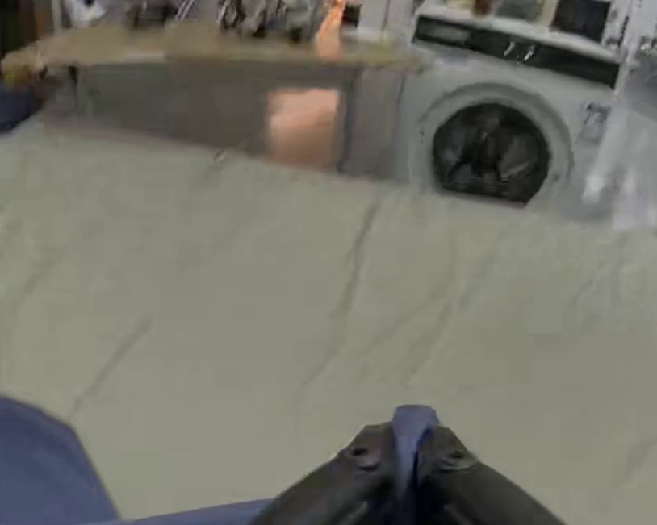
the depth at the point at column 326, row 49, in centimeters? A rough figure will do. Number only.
99

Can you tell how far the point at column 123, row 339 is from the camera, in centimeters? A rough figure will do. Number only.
45

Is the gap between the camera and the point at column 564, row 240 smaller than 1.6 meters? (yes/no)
Yes.

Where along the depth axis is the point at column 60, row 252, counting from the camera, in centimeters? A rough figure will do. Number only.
55

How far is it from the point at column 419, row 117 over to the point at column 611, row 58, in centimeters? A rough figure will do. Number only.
56

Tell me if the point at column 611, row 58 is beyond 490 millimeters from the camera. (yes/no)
Yes.

